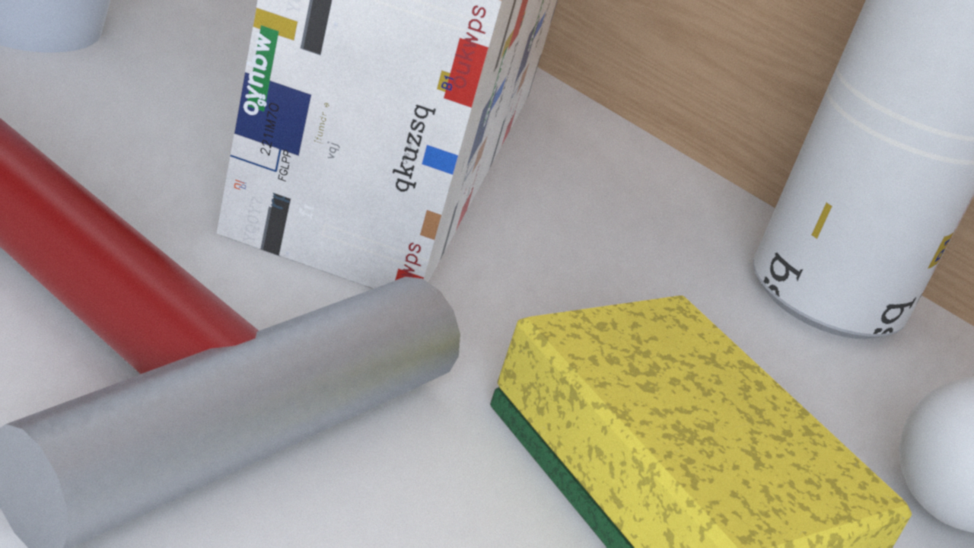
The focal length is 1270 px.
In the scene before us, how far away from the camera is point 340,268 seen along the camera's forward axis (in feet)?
1.159

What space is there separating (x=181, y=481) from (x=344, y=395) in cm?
4.5

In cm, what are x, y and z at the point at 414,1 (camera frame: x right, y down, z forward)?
(-1.8, -6.7, 31.3)

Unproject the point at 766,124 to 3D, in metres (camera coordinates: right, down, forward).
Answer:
(0.102, -0.055, 0.465)

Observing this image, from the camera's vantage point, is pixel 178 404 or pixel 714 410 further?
pixel 714 410

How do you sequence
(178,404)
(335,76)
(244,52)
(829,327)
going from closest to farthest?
(178,404)
(335,76)
(829,327)
(244,52)

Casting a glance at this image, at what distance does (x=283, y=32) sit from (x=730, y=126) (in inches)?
8.19

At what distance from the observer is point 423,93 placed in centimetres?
32.4

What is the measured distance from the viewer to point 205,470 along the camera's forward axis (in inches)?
10.15

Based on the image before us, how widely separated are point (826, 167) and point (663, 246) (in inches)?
2.49

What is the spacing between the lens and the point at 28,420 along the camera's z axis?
24.0 cm

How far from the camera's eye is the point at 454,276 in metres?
0.372

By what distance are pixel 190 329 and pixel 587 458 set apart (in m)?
0.094

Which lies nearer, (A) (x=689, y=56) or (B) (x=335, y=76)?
(B) (x=335, y=76)

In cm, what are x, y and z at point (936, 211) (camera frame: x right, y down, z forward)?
(13.2, -1.9, 37.6)

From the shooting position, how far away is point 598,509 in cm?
29.2

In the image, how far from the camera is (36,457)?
0.235 metres

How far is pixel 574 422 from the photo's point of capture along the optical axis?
294mm

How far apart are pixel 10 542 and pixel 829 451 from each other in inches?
7.02

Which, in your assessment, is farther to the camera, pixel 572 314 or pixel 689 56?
pixel 689 56

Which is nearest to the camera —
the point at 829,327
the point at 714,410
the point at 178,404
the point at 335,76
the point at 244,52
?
the point at 178,404

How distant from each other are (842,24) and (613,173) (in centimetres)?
9.4

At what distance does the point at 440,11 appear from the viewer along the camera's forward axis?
0.312m
